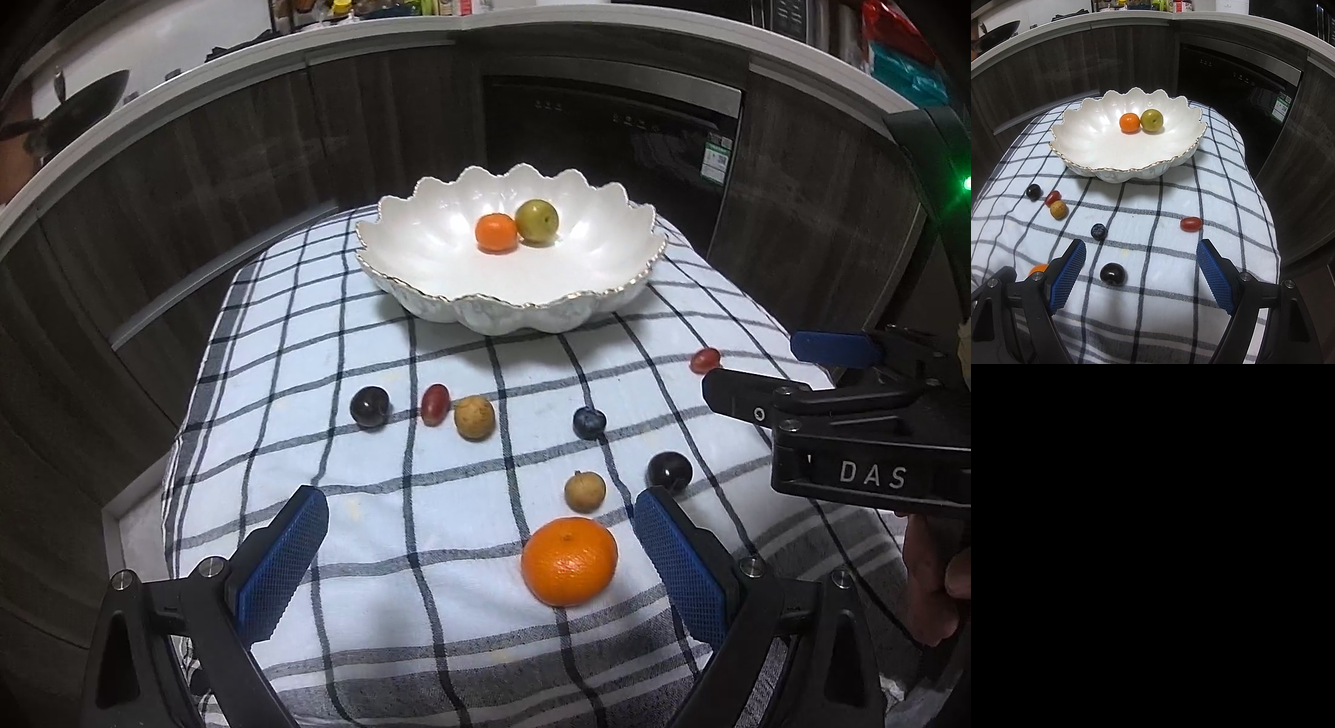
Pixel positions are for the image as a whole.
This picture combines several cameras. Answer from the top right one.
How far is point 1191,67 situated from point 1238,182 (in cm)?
64.4

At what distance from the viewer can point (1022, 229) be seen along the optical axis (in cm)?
20.4

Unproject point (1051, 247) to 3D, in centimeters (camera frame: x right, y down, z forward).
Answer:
(-13.7, 8.8, 19.2)

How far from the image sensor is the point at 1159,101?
37.1 centimetres

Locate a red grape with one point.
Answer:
(1191,224)

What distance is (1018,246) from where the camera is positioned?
0.600ft

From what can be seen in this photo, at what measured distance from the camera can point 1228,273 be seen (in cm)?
7.4

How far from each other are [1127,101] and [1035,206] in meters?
0.309

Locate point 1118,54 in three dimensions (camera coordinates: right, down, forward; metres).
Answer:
(-0.141, -0.577, 0.608)

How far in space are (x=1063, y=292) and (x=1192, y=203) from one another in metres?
0.210

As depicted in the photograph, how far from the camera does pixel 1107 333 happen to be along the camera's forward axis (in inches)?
4.98

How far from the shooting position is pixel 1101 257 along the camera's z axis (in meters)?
0.191

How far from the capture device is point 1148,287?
16.8cm

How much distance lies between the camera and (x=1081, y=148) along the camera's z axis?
1.024ft

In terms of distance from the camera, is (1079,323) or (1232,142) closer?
(1079,323)

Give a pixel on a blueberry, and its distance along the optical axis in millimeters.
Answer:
(1099, 231), 202 millimeters

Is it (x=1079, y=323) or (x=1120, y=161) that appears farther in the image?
(x=1120, y=161)

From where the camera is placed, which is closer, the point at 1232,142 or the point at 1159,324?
the point at 1159,324

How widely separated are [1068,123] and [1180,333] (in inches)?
15.57
